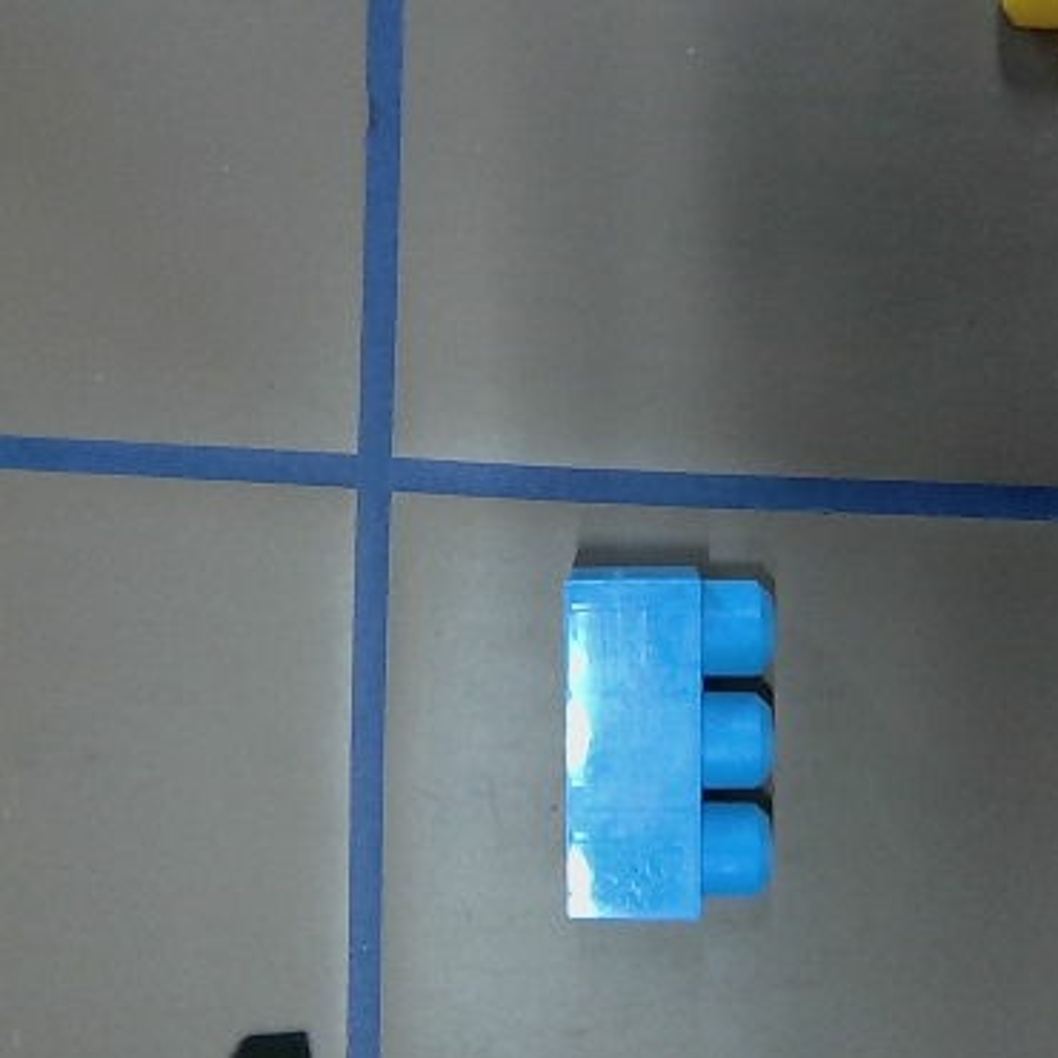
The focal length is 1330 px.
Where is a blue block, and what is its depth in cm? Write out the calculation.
Position in the image: (659, 736)
Edges: (669, 570), (669, 919)
Size in pixels = 919 - 570 = 349 px
Physical size ≈ 9.7 cm
Distance from the camera = focal length × physical size / size in pixels = 1330 × 9.7 / 349 = 37.0 cm
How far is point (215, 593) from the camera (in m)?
0.39
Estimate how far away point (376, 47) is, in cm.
37.3
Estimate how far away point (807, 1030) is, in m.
0.40
